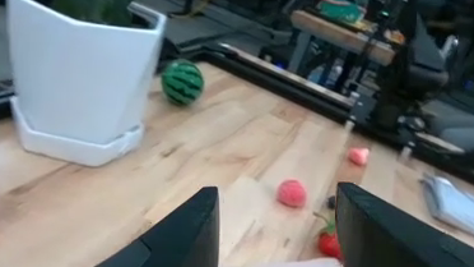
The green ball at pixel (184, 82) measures 5.9 centimeters across.
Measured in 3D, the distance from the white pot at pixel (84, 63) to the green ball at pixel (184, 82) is 23.4 centimeters.
